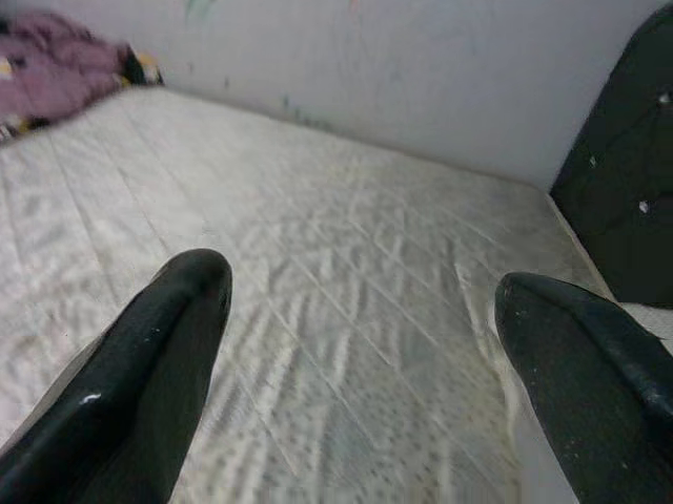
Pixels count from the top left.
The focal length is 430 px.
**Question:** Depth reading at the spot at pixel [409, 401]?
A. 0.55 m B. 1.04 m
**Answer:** A.

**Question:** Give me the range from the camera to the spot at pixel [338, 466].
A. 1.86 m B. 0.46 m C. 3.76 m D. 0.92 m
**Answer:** B.

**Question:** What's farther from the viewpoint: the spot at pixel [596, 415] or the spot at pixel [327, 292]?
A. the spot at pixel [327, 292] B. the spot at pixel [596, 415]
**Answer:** A.

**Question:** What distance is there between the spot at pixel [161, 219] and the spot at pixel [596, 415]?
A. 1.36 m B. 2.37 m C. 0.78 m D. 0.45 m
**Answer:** C.

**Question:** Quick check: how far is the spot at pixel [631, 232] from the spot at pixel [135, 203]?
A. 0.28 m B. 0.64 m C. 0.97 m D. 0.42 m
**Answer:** C.

